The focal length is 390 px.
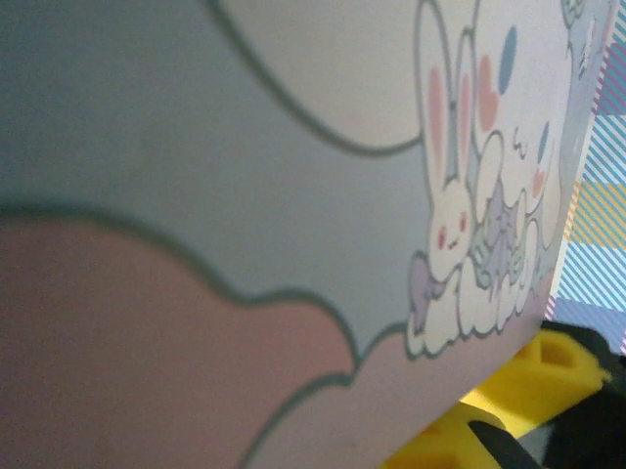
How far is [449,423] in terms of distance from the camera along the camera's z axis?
2.41 inches

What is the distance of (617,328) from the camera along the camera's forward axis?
54.0cm

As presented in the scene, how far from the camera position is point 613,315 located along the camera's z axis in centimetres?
53.9

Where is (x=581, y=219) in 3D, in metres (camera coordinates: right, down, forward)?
(0.389, -0.023, 0.540)

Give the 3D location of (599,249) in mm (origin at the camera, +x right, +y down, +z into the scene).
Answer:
(411, 20, 535)

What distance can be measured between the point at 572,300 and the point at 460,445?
0.63 metres

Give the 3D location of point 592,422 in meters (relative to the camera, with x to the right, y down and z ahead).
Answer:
(0.089, 0.059, 0.119)

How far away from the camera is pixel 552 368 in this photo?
0.12 metres

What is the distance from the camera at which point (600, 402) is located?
11.5 centimetres

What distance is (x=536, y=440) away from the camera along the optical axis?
0.13 m

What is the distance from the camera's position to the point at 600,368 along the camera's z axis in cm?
11.9

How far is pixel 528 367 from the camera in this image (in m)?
0.12

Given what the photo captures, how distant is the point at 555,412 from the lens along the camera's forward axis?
12.2 centimetres
